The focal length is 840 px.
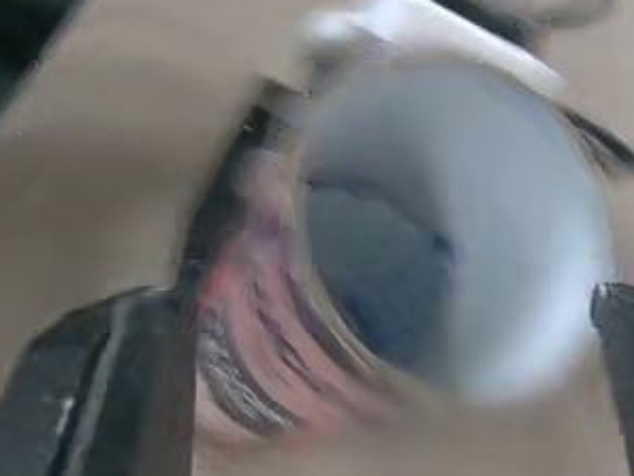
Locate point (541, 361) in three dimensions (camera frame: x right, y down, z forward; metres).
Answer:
(0.042, 0.023, 0.158)

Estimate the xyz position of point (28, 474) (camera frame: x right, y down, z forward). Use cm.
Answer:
(-2.1, 1.7, 6.1)

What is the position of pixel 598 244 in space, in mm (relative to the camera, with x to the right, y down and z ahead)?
(56, 1, 167)

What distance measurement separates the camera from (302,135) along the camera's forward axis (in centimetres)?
15.2

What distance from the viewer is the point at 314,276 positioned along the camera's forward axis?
0.149 meters

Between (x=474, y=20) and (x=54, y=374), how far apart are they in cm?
21.6

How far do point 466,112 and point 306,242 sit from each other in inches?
2.23

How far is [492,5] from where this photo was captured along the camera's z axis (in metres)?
0.264

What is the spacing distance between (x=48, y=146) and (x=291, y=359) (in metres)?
0.191

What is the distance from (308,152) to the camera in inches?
6.19

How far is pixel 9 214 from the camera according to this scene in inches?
11.78

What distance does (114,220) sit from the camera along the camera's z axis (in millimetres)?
309

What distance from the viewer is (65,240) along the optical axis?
29.9 cm

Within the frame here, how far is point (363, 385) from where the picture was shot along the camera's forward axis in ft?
0.527

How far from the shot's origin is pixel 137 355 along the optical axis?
0.246 ft
